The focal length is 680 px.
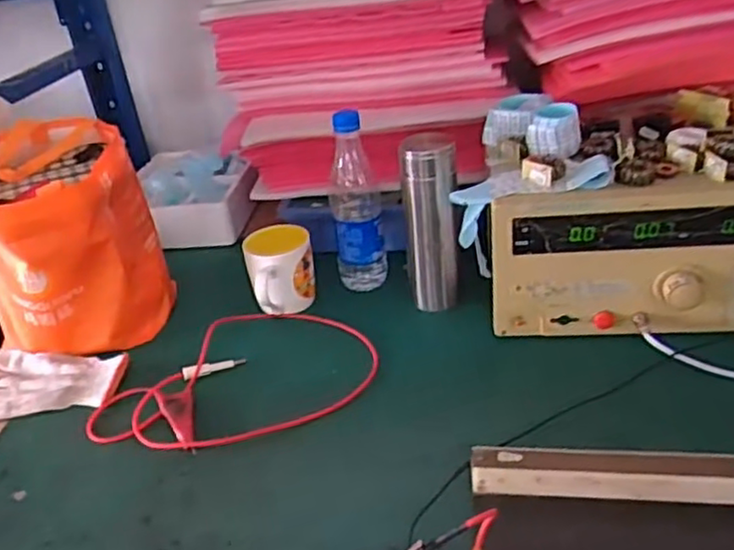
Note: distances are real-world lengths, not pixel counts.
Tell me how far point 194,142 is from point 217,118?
72mm

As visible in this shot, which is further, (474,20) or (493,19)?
(493,19)

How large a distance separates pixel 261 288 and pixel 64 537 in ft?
1.10

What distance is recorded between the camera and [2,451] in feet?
2.22

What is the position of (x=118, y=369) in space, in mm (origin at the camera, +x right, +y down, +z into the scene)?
(-282, 107, 749)

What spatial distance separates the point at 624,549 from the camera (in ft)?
1.74

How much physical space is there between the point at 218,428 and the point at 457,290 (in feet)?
1.08

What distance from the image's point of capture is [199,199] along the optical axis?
3.407ft

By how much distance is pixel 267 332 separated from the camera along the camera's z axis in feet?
2.65

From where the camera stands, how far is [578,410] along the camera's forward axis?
2.512ft

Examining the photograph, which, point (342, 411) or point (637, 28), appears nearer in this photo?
point (342, 411)

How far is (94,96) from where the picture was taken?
124.2 centimetres

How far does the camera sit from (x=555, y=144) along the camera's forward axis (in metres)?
0.74

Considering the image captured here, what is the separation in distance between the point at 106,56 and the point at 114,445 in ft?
2.69

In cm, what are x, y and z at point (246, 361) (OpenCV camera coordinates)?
(-13.8, 10.0, 77.0)

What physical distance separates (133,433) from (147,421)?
0.059 ft

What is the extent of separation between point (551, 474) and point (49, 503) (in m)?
0.45

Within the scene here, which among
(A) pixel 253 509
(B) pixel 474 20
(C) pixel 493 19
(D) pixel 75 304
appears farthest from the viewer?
(C) pixel 493 19

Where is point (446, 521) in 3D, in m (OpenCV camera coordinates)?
(0.063, 0.196, 0.543)

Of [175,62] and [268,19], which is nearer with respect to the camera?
[268,19]

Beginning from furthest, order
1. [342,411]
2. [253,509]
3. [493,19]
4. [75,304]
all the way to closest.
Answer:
[493,19] > [75,304] > [342,411] > [253,509]

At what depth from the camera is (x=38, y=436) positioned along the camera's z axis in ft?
2.25

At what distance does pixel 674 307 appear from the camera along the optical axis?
27.82 inches
